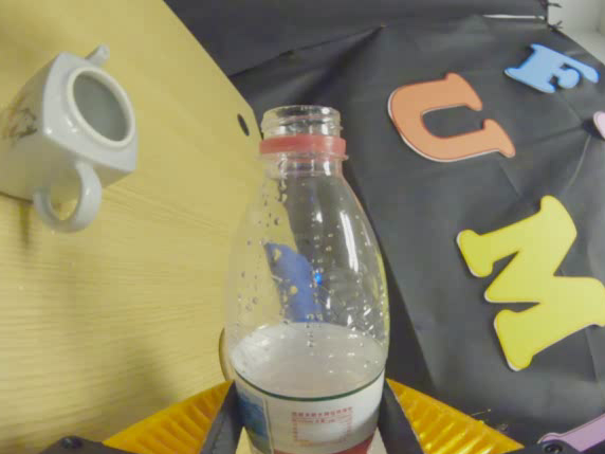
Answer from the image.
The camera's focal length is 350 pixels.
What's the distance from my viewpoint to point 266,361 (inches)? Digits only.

3.9

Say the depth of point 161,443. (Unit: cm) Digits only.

7.8

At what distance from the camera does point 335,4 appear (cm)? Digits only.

86.0

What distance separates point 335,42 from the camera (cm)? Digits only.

96.7

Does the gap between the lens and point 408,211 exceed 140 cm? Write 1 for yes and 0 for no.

0

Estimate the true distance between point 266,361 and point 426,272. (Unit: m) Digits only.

0.640

